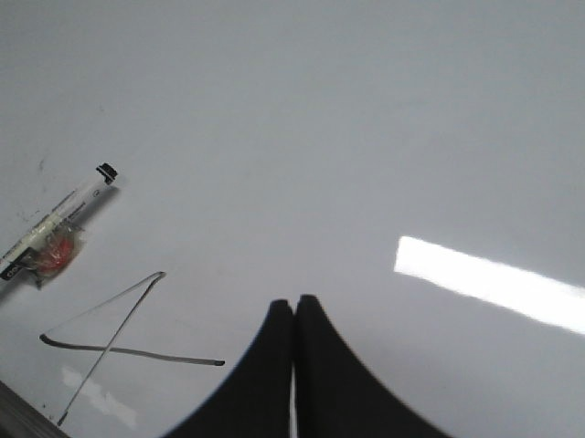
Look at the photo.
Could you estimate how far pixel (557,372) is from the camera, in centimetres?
23.6
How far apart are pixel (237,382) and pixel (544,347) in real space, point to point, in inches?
8.9
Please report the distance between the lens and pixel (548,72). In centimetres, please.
33.0
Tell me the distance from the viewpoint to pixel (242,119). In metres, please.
0.377
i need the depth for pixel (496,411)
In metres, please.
0.234
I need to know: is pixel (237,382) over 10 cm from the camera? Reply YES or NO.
NO
